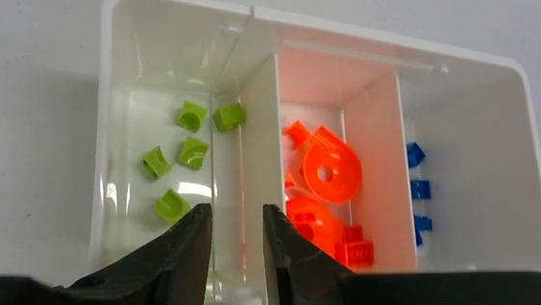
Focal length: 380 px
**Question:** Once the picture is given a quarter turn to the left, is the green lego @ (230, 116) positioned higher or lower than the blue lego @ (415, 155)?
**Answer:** Lower.

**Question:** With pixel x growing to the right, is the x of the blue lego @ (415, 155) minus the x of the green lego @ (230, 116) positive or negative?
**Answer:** Positive.

